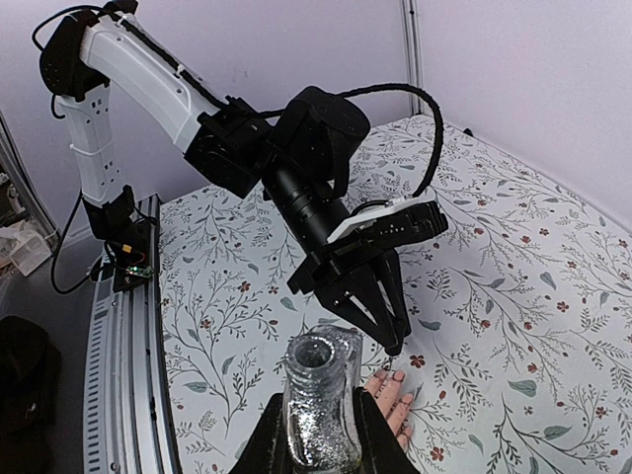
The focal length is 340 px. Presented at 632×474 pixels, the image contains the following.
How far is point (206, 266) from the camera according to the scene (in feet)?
1.679

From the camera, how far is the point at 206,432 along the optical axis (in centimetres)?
30.3

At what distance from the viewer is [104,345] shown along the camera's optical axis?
41.1 centimetres

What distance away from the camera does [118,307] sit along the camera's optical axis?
46.9cm

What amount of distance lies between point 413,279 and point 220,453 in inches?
12.08

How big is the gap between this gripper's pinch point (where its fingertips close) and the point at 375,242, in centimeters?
17.1

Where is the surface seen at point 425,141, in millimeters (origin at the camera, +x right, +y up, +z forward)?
(240, 208, 706)

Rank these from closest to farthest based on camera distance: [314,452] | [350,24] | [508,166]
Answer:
[314,452] → [508,166] → [350,24]

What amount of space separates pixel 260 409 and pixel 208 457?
0.078m

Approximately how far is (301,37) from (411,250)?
0.542m

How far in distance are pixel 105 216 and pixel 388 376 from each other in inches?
18.43

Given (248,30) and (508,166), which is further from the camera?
(248,30)

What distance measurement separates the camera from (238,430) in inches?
11.87

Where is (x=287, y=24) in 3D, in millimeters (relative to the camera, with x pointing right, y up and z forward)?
(-66, 467, 644)

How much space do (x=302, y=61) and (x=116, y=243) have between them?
0.555 m

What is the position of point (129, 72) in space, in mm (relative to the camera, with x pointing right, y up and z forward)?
(-184, 160, 268)

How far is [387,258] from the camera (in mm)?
289

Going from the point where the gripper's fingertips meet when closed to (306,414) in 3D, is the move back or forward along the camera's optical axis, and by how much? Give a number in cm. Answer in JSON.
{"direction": "back", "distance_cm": 1.8}

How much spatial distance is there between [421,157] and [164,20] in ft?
1.975

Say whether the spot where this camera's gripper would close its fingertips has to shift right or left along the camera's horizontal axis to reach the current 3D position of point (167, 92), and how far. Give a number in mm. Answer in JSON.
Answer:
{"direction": "left", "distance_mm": 142}

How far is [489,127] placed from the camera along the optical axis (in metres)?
0.664

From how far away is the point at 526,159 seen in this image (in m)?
0.593

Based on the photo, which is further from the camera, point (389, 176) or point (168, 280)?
point (389, 176)

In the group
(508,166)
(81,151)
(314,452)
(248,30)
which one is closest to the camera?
(314,452)

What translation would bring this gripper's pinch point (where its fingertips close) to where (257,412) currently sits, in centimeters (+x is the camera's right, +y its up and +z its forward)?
(-6.5, -13.4, 22.3)

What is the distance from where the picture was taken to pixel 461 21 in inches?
23.06

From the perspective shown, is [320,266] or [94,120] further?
[94,120]
